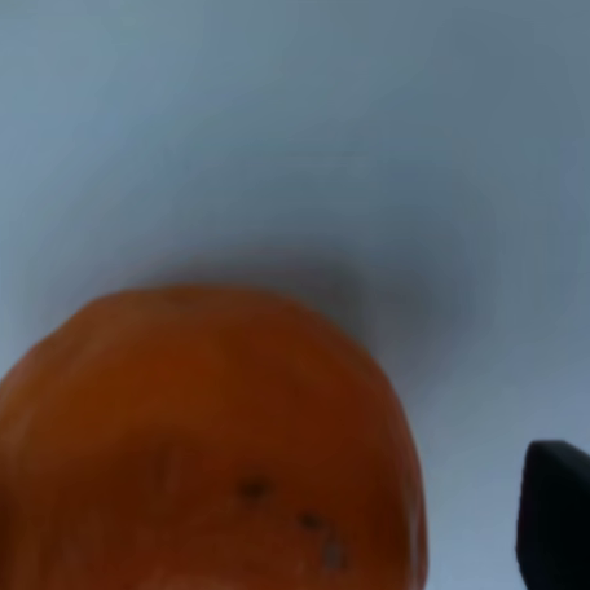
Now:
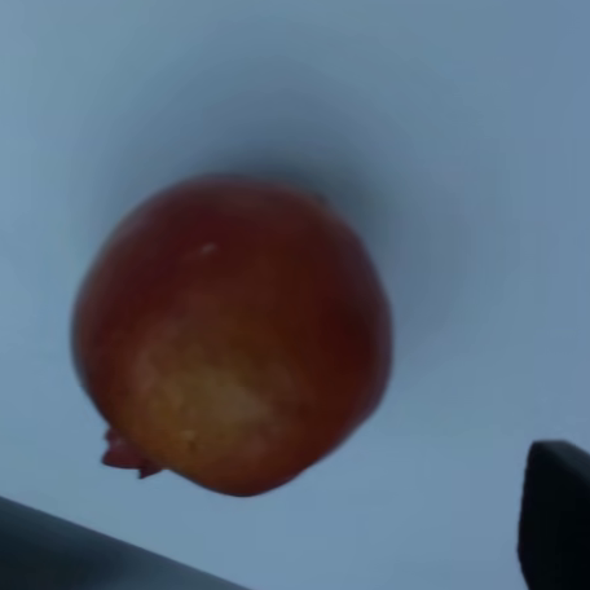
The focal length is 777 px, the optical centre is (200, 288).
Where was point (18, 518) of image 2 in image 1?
out of view
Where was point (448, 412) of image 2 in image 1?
out of view
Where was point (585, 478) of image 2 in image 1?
on the gripper
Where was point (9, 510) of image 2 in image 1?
out of view
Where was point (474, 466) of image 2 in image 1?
out of view
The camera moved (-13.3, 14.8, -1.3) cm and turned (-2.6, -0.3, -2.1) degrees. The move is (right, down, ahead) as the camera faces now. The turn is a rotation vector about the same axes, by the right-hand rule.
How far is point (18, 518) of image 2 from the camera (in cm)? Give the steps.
In image 1: out of view, so can't triangulate
Estimated depth ≈ 26.1 cm
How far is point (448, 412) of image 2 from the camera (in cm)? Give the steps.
In image 1: out of view, so can't triangulate
Estimated depth ≈ 24.3 cm
